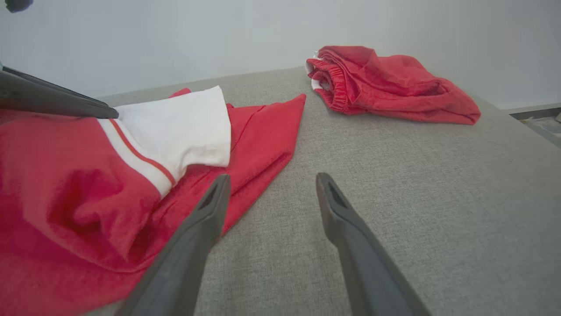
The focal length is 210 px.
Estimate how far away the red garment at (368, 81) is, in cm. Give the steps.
Physical span ≈ 16.5 cm
Edge pixels: (309, 76), (461, 90)
Span in pixels = sqrt((461 - 309)^2 + (90 - 76)^2) = 153 px
Distance = focal length * physical span / span in pixels = 210 * 16.5 / 153 = 22.6 cm
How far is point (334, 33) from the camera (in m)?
0.49
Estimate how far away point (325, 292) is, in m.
0.12
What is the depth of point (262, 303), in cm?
11.9
